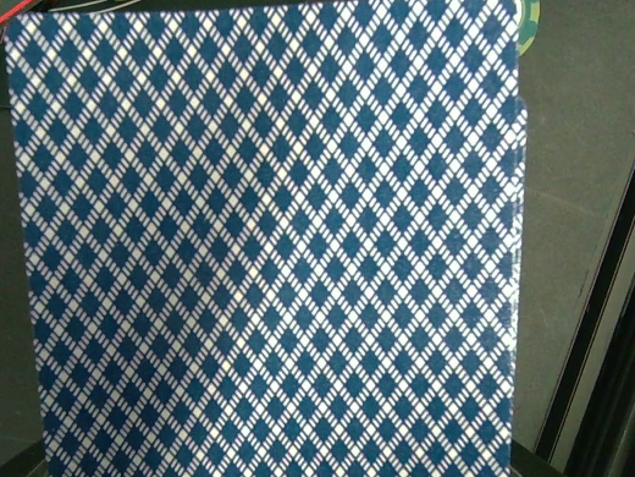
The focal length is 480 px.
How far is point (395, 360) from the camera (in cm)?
6.3
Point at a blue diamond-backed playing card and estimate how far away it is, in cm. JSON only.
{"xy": [270, 196], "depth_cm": 6.0}
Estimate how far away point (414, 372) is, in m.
0.063
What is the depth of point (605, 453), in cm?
23.6
